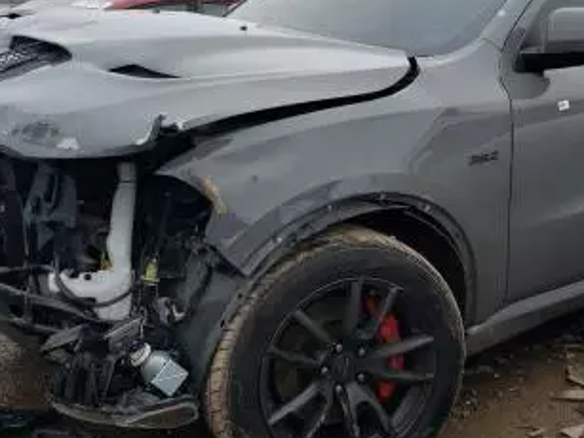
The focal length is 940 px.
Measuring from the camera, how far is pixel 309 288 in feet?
8.76

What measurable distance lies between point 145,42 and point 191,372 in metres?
0.97

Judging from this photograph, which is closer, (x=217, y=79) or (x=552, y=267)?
(x=217, y=79)

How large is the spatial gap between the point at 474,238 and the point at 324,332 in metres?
0.63

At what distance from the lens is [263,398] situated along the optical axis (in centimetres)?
270

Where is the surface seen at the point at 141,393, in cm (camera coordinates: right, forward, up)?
(-41, 262, -47)

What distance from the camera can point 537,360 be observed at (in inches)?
152

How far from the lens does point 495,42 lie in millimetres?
3086

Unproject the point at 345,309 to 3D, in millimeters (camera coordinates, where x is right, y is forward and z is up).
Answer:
(160, 2802, -269)

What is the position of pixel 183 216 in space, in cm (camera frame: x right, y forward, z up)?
(-30, 270, 1)

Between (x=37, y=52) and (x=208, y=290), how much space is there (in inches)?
43.1

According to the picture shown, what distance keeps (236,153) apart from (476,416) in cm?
149

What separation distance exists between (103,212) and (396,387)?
41.6 inches

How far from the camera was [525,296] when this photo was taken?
3.29m

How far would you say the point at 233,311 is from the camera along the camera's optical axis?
8.49 feet

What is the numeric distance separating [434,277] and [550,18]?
915mm

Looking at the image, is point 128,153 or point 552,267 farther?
point 552,267

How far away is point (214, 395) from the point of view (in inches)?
103

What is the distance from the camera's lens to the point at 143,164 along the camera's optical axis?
2659 millimetres

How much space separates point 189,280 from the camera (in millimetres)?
2646
